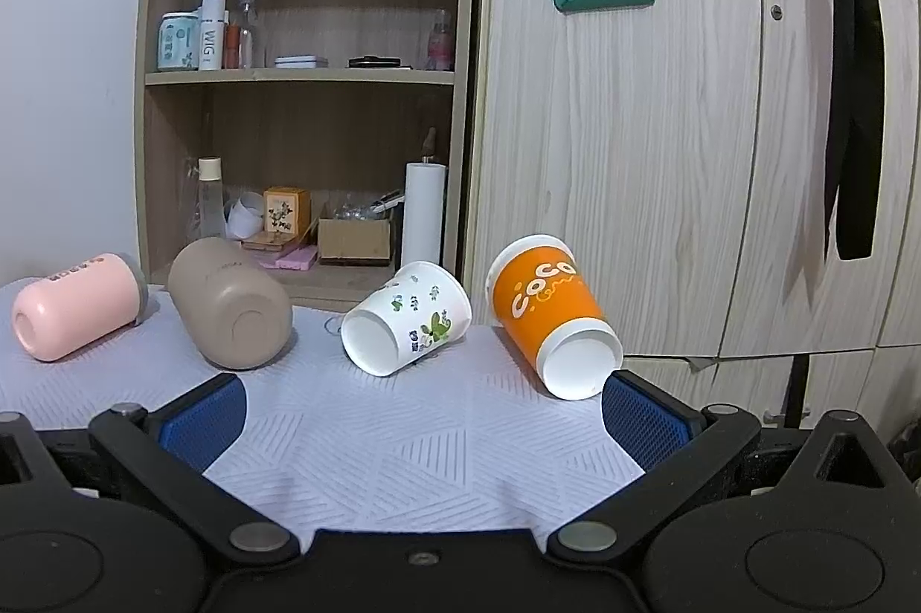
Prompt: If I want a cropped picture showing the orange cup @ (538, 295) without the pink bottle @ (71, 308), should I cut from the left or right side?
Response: left

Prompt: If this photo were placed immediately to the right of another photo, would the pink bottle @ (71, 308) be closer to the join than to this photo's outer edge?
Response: yes

